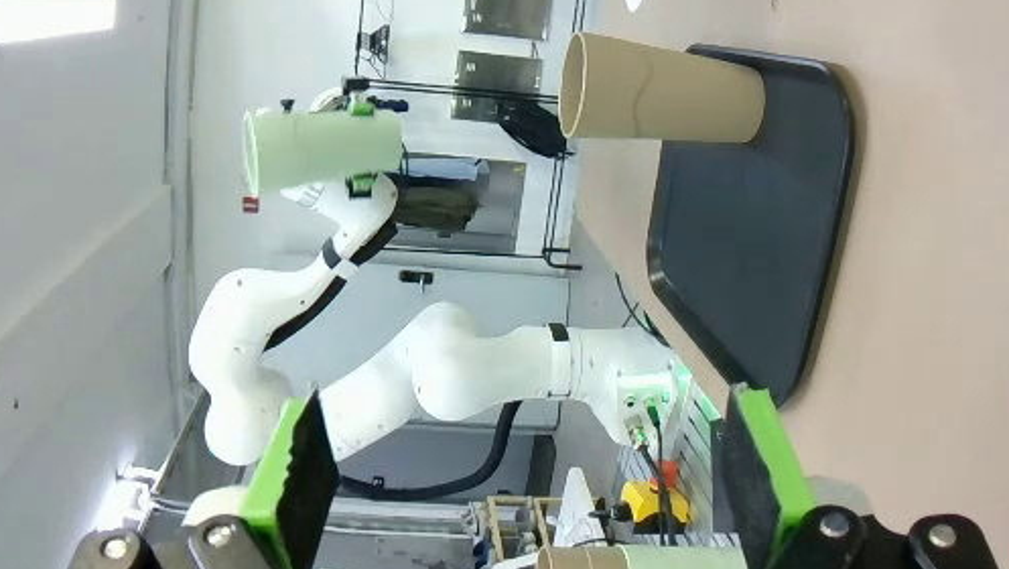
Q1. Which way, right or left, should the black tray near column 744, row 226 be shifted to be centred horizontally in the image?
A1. Left

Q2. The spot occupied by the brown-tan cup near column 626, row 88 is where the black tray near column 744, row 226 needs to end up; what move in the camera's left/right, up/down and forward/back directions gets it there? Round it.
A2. Left 11cm; up 11cm; back 5cm

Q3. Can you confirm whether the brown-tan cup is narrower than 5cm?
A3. Nope

